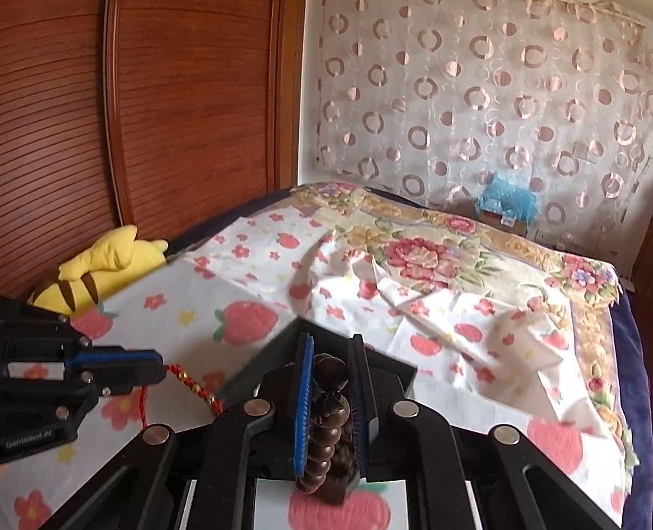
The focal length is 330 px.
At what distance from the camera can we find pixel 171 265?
0.488 m

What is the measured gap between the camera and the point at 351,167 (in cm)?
221.8

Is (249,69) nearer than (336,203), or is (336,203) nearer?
(249,69)

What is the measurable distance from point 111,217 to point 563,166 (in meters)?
2.158

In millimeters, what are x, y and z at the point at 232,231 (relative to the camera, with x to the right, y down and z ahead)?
(-293, -104, 985)

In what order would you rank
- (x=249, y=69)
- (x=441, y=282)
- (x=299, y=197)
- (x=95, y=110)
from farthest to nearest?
(x=299, y=197)
(x=249, y=69)
(x=441, y=282)
(x=95, y=110)

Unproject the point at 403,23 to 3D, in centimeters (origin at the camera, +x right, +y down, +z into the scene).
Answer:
(46.5, -147.6, 155.2)

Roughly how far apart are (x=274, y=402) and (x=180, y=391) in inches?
10.36

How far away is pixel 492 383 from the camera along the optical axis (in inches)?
24.05

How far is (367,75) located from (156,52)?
148.5 centimetres

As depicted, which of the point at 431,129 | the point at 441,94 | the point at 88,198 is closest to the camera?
the point at 88,198

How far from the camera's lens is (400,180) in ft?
6.810

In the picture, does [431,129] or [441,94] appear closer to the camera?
[441,94]

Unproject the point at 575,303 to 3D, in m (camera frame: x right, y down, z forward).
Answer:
(0.844, 0.132, 0.867)

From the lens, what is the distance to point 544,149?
4.925 feet

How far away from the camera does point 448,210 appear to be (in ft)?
6.532

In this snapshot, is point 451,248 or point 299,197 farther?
point 299,197

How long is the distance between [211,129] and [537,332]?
116.2 cm

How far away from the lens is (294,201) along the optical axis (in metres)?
1.285

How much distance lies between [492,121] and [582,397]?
1.656m

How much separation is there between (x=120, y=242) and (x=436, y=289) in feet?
2.651

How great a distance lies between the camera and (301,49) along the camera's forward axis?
6.331ft

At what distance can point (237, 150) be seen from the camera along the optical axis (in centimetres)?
116.7
